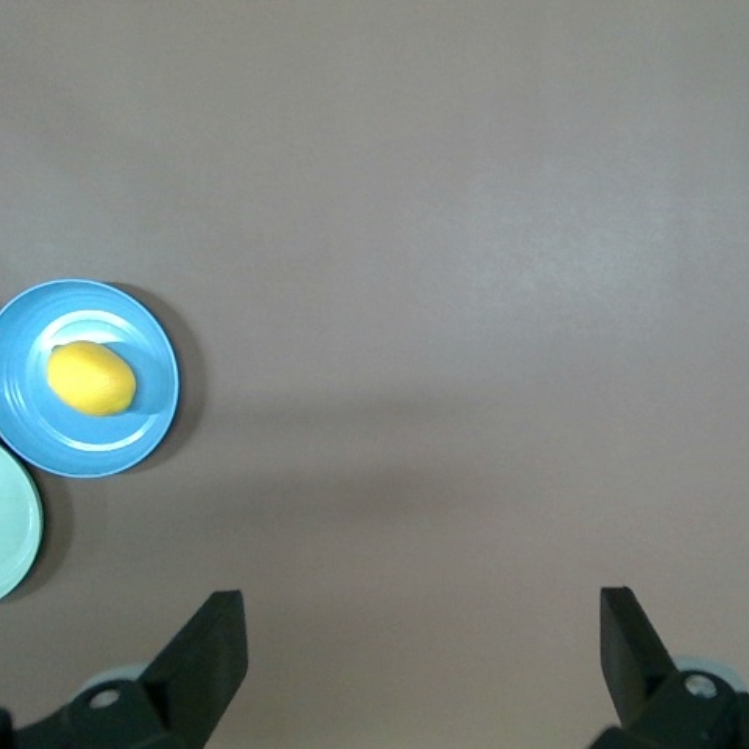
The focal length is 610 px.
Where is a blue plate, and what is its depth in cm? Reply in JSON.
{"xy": [70, 443], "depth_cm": 61.8}
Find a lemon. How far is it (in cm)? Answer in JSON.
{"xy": [91, 378], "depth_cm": 56.1}
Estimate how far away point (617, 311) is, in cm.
60.8
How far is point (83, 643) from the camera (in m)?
0.660
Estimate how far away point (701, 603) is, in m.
0.640
